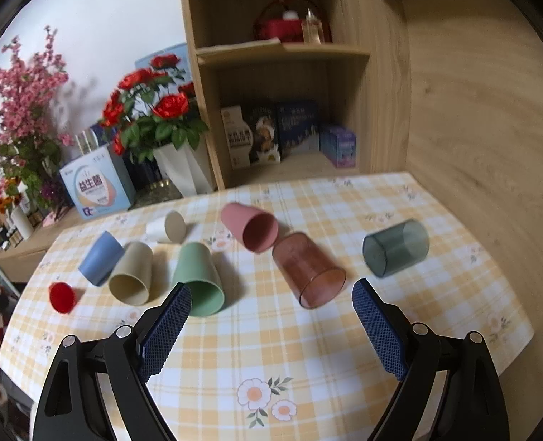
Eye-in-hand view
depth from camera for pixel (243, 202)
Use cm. 51.4 centimeters.
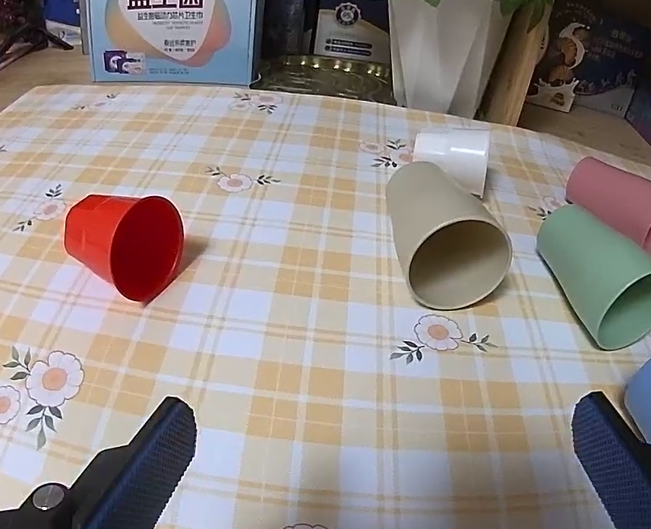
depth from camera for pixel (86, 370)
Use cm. 24.0 centimeters.
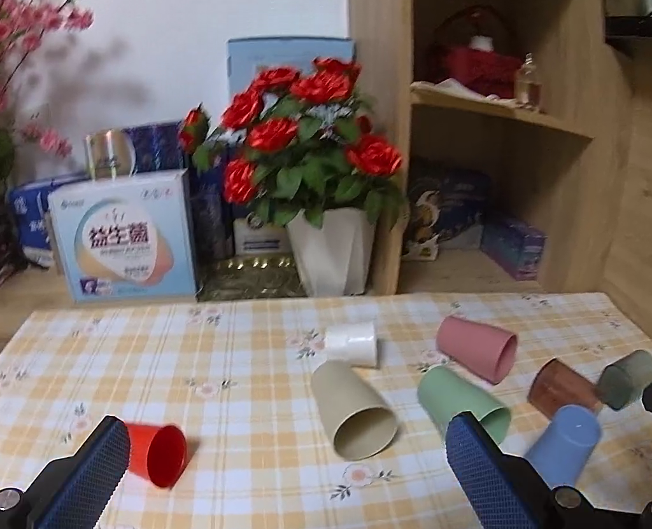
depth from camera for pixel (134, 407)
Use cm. 40.7 centimeters.
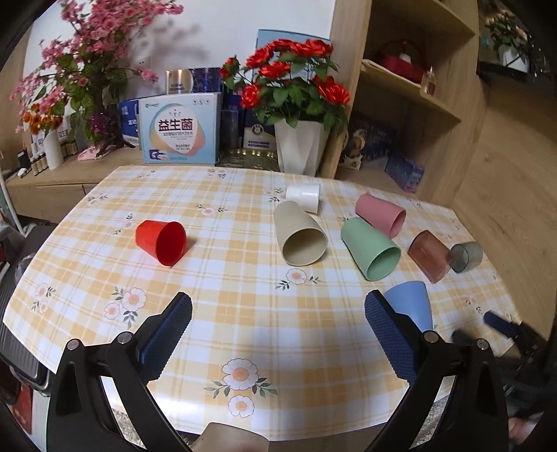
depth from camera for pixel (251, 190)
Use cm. 48.8 centimeters.
